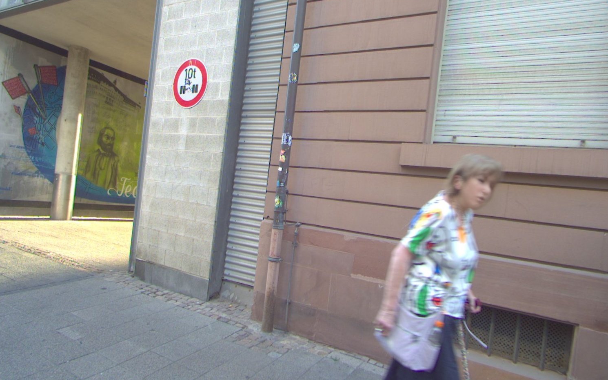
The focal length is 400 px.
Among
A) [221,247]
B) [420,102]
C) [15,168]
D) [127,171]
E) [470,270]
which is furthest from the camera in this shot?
[127,171]

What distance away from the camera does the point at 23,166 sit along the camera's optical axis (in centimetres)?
950

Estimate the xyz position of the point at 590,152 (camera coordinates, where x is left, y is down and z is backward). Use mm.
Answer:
(-1974, -249, -2906)

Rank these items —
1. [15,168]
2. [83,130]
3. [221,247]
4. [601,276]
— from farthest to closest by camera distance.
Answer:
[83,130] > [15,168] > [221,247] > [601,276]

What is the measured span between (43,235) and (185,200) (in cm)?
461

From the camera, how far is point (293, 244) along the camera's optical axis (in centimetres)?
397

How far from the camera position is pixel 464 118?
358cm

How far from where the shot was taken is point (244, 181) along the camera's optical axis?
15.4 feet

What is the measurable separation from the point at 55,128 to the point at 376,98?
9.57 meters

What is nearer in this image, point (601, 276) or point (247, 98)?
point (601, 276)

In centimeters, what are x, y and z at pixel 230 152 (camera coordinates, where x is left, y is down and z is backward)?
(86, -42, -466)

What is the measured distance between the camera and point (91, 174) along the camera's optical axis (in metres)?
11.1

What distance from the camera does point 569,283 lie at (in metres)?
2.92

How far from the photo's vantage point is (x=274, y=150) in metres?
4.21

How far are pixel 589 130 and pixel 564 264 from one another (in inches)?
39.3

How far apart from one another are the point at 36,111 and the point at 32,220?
260 centimetres

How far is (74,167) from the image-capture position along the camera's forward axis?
9.90 meters

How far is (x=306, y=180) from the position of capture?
3.98 meters

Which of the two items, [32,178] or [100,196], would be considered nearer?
[32,178]

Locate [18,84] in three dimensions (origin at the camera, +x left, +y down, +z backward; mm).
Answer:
(6782, -2405, -9263)

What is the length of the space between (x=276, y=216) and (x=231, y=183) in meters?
1.04

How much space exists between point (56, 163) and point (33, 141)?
77 cm
